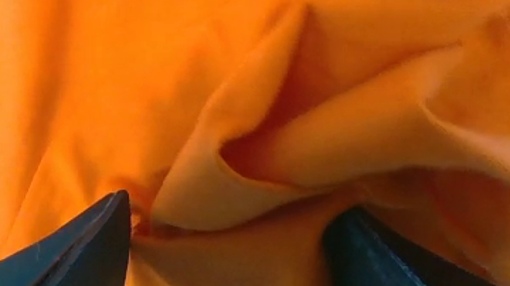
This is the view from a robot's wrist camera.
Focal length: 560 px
the orange cloth at [262, 12] sideways correction ... right 0.8cm
